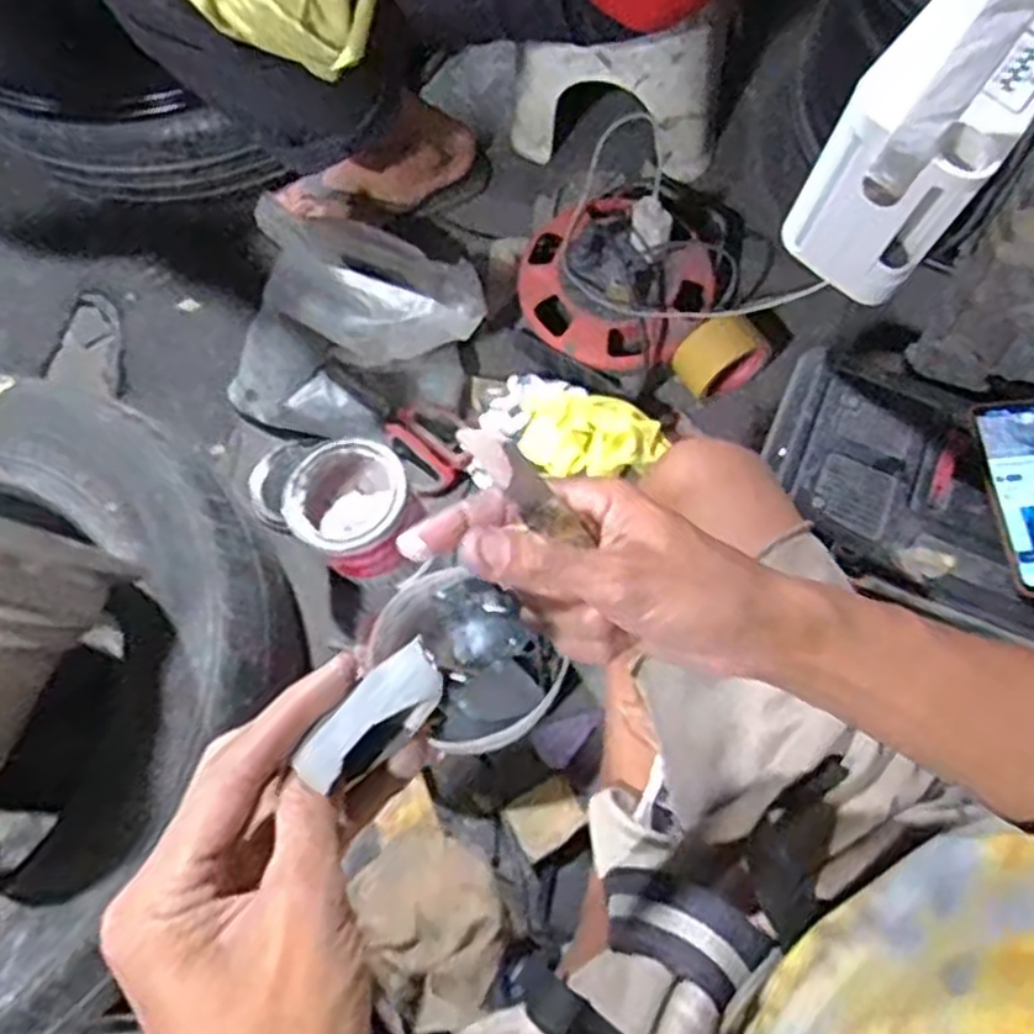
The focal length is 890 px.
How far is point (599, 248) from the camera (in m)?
0.84
